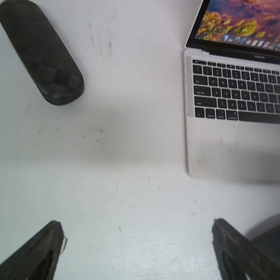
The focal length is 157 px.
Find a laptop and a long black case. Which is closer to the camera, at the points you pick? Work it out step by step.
Laptop: pixel (256, 145), depth ~ 26.5 cm
Long black case: pixel (40, 53), depth ~ 20.8 cm
Compare the depths: 20.8 < 26.5
Closer to the camera: long black case
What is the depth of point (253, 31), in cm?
25.8
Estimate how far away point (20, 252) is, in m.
0.070
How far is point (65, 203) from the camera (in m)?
0.211
